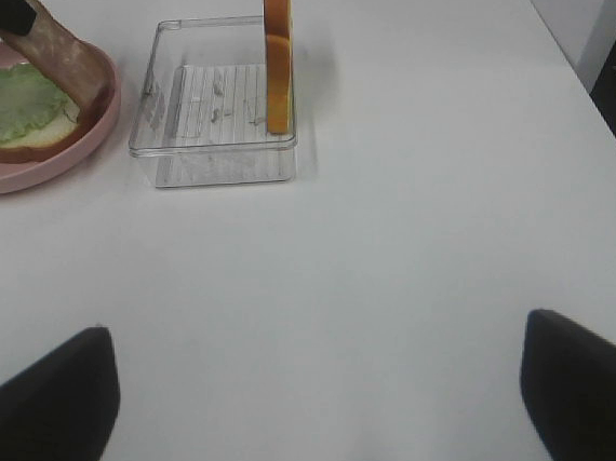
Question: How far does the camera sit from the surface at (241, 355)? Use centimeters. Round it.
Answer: 36 centimeters

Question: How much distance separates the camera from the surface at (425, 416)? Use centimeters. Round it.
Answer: 33 centimeters

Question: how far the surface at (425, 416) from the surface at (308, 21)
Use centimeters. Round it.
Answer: 46 centimeters

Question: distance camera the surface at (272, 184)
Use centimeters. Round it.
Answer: 45 centimeters

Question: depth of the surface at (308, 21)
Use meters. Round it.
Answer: 0.61 meters

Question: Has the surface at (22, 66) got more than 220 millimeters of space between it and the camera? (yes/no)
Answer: yes

